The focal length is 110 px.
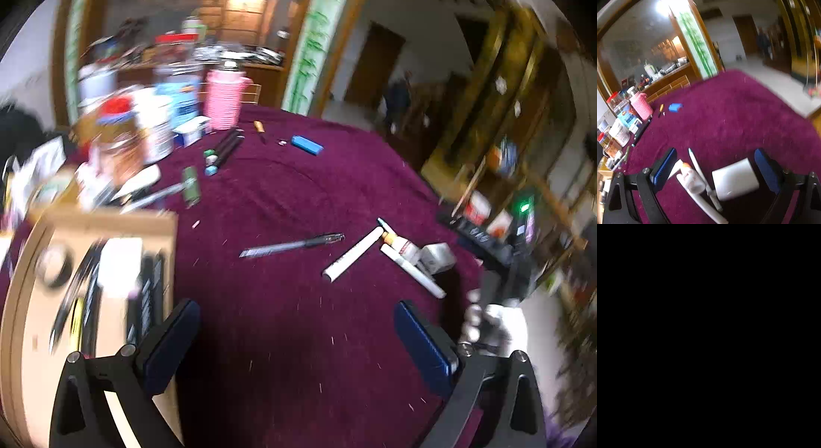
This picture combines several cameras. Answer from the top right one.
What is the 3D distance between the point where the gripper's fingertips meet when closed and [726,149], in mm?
73

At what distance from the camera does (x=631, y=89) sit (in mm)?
414

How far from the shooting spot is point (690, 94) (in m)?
0.495

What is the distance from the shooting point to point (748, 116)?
23.4 centimetres

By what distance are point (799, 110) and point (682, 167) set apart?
141.9cm

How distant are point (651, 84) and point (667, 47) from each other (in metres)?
0.496

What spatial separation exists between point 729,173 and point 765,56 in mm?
3543

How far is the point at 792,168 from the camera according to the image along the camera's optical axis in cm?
10.4

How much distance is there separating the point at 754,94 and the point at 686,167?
0.257 metres

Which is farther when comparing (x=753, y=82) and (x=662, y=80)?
(x=662, y=80)

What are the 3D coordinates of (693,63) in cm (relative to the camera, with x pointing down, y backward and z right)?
(-53.1, -108.0, -17.3)

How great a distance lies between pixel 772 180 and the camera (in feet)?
0.192

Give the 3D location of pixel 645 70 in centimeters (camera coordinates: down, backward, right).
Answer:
(-56.2, -116.8, -86.6)

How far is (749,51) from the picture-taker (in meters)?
3.847

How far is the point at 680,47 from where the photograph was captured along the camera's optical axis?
1074 mm

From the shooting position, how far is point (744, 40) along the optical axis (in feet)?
11.803

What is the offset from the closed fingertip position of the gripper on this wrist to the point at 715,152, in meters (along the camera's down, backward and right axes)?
(0.034, -0.069, 0.003)

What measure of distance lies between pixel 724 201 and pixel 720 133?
0.469ft

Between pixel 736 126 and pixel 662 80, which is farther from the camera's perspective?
pixel 662 80

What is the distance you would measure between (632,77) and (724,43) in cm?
372.1

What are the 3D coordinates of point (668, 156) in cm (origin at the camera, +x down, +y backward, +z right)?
(4.2, -9.1, -4.0)

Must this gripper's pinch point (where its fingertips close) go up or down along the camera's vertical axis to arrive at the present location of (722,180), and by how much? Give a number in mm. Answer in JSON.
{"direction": "down", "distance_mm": 47}

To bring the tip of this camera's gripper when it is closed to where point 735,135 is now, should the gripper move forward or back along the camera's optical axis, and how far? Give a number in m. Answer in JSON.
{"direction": "forward", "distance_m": 0.082}

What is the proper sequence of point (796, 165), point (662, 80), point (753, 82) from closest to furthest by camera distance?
point (796, 165) < point (753, 82) < point (662, 80)

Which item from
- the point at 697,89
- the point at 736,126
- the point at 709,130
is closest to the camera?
the point at 736,126

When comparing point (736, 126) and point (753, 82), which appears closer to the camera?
point (736, 126)

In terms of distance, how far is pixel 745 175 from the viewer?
113mm
